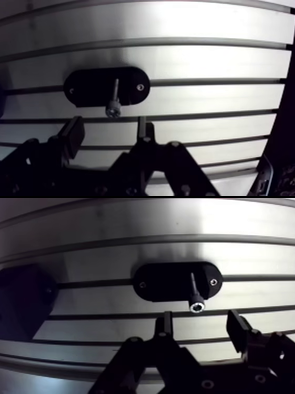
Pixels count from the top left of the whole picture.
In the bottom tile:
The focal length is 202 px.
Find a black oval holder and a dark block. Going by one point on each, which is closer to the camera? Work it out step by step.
Black oval holder: at (177, 281), depth ≈ 22.3 cm
Dark block: at (21, 302), depth ≈ 18.5 cm
Comparison: 18.5 < 22.3
Closer: dark block
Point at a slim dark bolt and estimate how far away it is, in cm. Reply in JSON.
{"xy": [195, 297], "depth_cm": 19.4}
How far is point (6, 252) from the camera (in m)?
0.210
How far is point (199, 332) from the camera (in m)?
0.277
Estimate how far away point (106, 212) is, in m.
0.195
